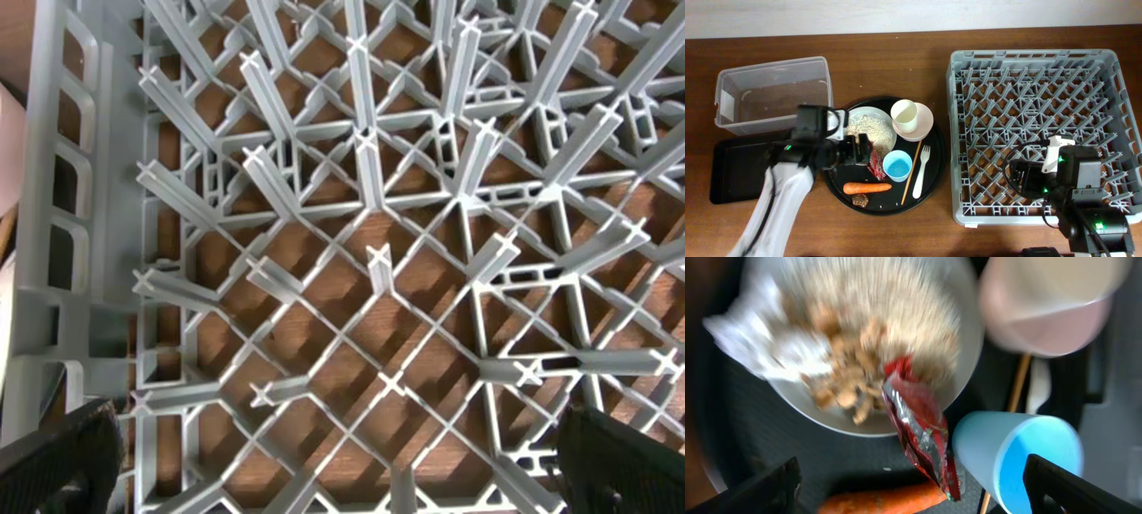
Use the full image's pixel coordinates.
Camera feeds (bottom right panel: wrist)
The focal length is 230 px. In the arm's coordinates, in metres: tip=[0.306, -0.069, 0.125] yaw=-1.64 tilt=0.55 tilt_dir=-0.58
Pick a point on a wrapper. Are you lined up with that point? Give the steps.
Wrapper: pixel (917, 421)
Where the gripper would land: (876, 426)
Offset right in the picture ≈ 0.021 m
Offset up in the picture ≈ 0.010 m
Picture right, in the arm's axes = (cos(yaw), sin(yaw)) = (cos(-1.64), sin(-1.64)) = (-0.069, -0.998)
Picture up, in the arm's axes = (-sin(yaw), cos(yaw)) = (0.998, -0.069)
Move = offset right * picture right + offset up * picture up = 0.021 * (-0.069, -0.998) + 0.010 * (0.998, -0.069) = (0.009, -0.022) m
Goal = tip + move = (0.306, -0.069) + (0.009, -0.022) = (0.315, -0.091) m
Distance to move = sqrt(0.009^2 + (-0.022)^2) = 0.024 m
Lined up (within 0.02 m)? 0.024 >= 0.02, so no
